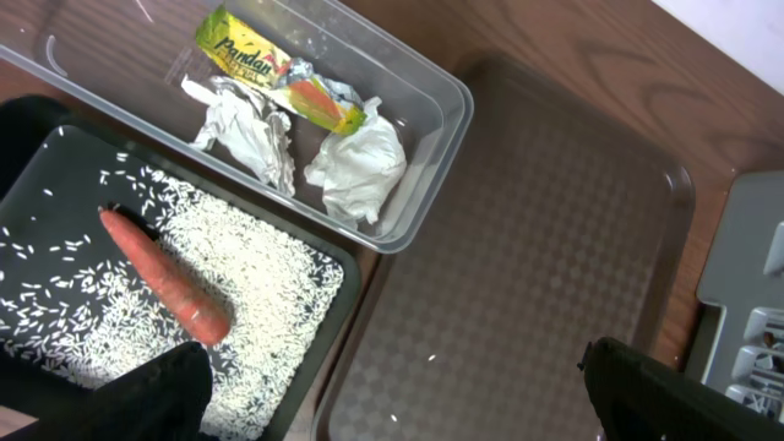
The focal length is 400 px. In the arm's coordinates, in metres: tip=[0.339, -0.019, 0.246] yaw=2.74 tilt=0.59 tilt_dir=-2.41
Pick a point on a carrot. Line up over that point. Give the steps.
Carrot: at (200, 314)
Going straight down, the gripper lands at: (312, 280)
Offset right in the image ~ -0.083 m
Offset up in the image ~ -0.022 m
Image right, in the arm's axes = (cos(yaw), sin(yaw)) = (cos(2.74), sin(2.74)) = (-0.920, 0.391)
Image up, in the arm's axes = (-sin(yaw), cos(yaw)) = (-0.391, -0.920)
Move = offset right * image right + offset up * image up = -0.083 * (-0.920, 0.391) + (-0.022) * (-0.391, -0.920) = (0.085, -0.012) m
Goal = tip + move = (0.339, -0.019) + (0.085, -0.012) = (0.424, -0.031) m
Length of the move = sqrt(0.085**2 + (-0.012)**2) = 0.086 m
Lined up before the move (within 0.02 m)? 0.086 >= 0.02, so no
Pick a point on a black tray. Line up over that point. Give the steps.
Black tray: at (37, 120)
Going straight down, the gripper lands at: (312, 280)
Offset right in the image ~ -0.195 m
Offset up in the image ~ 0.116 m
Image right, in the arm's axes = (cos(yaw), sin(yaw)) = (cos(2.74), sin(2.74)) = (-0.920, 0.391)
Image up, in the arm's axes = (-sin(yaw), cos(yaw)) = (-0.391, -0.920)
Move = offset right * image right + offset up * image up = -0.195 * (-0.920, 0.391) + 0.116 * (-0.391, -0.920) = (0.134, -0.183) m
Goal = tip + move = (0.339, -0.019) + (0.134, -0.183) = (0.473, -0.202) m
Length of the move = sqrt(0.134**2 + (-0.183)**2) = 0.227 m
Lined up before the move (within 0.02 m)? 0.227 >= 0.02, so no
